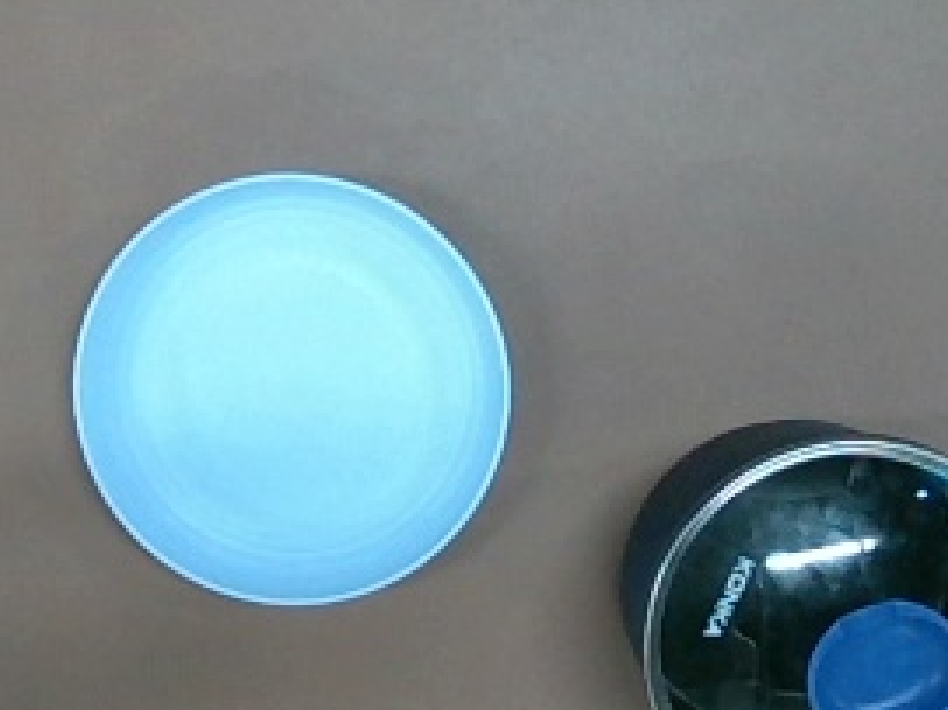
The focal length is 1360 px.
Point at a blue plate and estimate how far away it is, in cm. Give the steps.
Position in the image: (292, 389)
Edges: (136, 234), (445, 543)
Apparent size = sqrt((445 - 136)^2 + (543 - 234)^2) = 437 px
Real size: about 20.2 cm
Depth = focal length * real size / apparent size = 1360 * 20.2 / 437 = 62.9 cm
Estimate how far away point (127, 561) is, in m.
0.662
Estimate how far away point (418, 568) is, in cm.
62.6
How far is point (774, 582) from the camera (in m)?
0.552
